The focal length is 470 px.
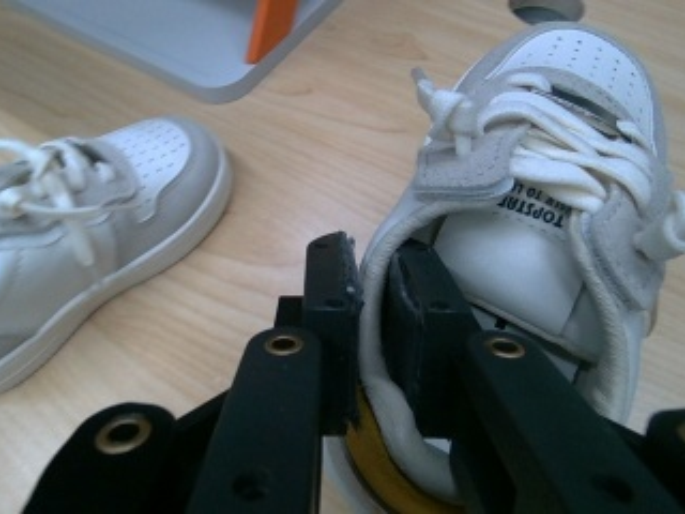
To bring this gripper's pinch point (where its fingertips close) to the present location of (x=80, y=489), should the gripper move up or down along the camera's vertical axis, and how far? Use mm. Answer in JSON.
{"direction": "down", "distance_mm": 19}

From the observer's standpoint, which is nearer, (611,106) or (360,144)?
(611,106)

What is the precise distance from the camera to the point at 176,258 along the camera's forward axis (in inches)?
8.71

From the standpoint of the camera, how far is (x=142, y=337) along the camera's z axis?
209 millimetres

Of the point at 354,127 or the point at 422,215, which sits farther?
the point at 354,127

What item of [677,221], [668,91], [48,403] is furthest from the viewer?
[668,91]

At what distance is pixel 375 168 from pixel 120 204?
12.9 centimetres

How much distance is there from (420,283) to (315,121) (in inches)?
8.18

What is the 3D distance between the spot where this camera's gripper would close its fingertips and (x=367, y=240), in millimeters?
119

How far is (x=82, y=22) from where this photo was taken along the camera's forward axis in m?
0.310

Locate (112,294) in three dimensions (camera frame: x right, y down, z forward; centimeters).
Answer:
(-10.6, 1.7, 21.0)

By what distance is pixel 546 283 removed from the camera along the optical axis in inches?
3.36

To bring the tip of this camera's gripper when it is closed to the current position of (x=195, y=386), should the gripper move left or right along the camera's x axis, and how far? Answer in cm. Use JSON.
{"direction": "left", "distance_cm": 6.8}

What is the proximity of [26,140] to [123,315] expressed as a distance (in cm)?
14.2

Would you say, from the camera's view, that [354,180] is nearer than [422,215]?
No

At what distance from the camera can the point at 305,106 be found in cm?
27.7

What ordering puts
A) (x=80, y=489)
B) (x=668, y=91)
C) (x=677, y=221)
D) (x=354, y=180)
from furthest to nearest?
(x=668, y=91) > (x=354, y=180) > (x=677, y=221) > (x=80, y=489)

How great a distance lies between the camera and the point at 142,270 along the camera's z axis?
211 millimetres

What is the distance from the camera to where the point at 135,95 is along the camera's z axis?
0.940ft

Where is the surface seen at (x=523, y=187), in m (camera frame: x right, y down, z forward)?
(0.033, -0.013, 0.085)

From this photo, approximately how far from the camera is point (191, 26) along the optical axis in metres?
0.302

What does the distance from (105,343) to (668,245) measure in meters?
0.211

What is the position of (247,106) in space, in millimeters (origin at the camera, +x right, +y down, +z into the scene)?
(-58, -91, 278)

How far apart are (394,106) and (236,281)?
0.140m

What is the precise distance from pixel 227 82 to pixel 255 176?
6.6 cm

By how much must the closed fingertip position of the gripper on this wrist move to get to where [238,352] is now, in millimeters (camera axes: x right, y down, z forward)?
(-51, 36, 92)

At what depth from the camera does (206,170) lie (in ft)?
0.710
